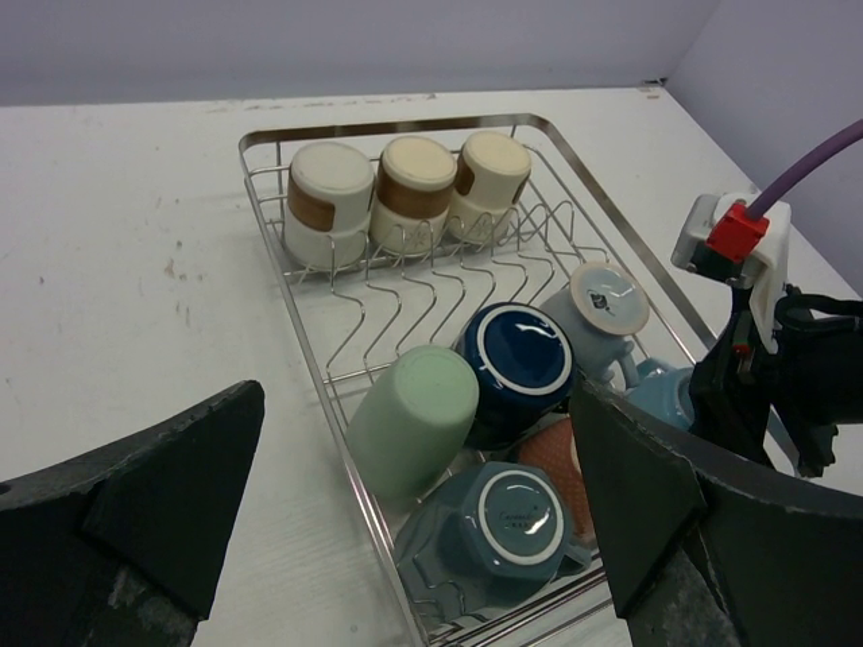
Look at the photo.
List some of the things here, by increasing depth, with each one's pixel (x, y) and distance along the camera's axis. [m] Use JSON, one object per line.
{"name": "light green cup", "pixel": [418, 414], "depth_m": 0.286}
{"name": "brown mug", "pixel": [552, 449], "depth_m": 0.315}
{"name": "dark blue mug", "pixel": [523, 364], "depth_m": 0.350}
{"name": "light blue mug", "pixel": [600, 306], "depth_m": 0.393}
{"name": "white and brown mug", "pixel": [329, 183], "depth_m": 0.394}
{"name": "white and brown mug", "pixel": [415, 174], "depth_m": 0.427}
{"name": "white and brown mug", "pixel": [494, 170], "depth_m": 0.459}
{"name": "metal dish rack", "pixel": [351, 324], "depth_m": 0.466}

